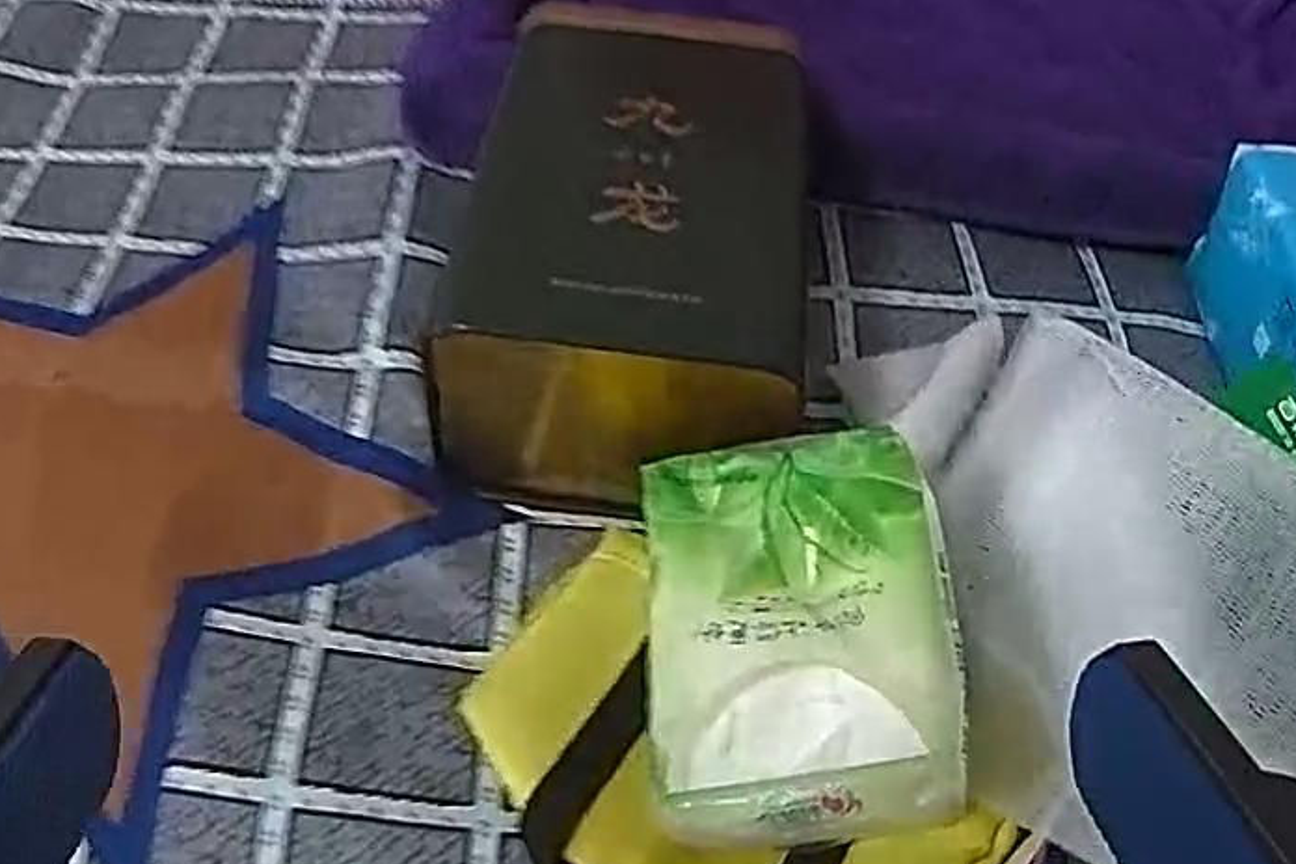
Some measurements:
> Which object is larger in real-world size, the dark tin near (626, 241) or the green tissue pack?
dark tin
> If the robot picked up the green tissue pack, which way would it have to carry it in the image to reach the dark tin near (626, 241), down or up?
up
